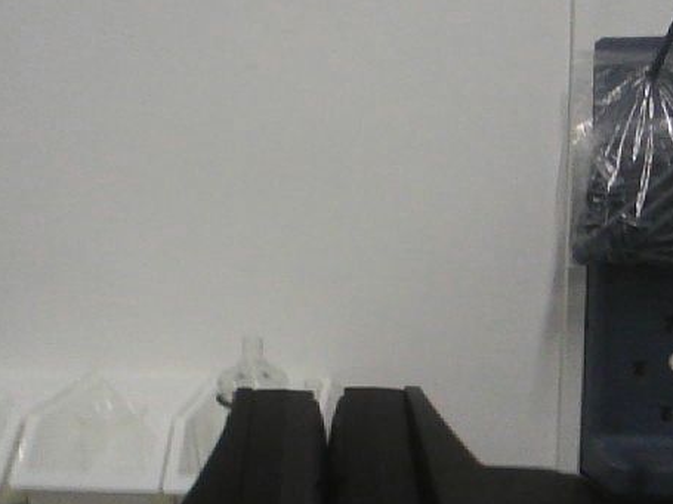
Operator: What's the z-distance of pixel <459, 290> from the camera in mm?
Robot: Approximately 949 millimeters.
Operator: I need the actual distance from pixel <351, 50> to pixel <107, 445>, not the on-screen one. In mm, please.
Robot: Approximately 553 millimeters.
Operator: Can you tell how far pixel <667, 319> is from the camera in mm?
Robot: Approximately 909 millimeters.
